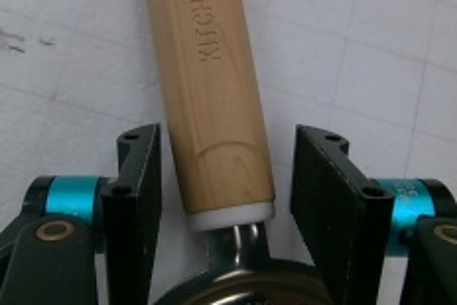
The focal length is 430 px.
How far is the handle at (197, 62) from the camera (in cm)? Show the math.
Actual size ≈ 2.1 cm
Edge pixels: (160, 69), (252, 53)
Size in the image = sqrt((252 - 160)^2 + (69 - 53)^2) = 93 px
Depth = focal length * actual size / size in the image = 430 * 2.1 / 93 = 9.7 cm
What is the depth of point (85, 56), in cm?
11.3
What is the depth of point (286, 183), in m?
0.11
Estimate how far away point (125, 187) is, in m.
0.07
